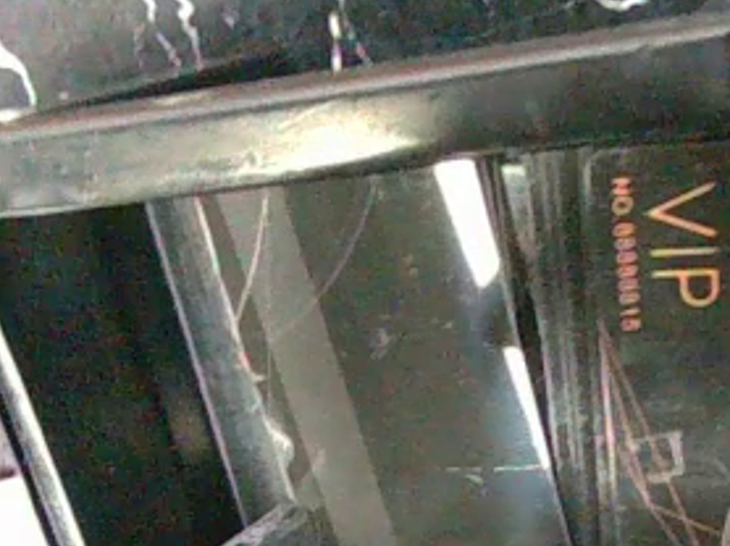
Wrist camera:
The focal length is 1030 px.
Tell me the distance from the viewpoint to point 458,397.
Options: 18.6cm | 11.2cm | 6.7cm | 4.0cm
18.6cm
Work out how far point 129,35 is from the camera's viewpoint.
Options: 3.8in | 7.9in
7.9in
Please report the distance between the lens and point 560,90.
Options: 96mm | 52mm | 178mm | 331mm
96mm
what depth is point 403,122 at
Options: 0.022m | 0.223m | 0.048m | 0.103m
0.103m
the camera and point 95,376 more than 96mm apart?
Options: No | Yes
Yes
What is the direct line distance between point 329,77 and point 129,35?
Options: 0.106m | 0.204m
0.106m
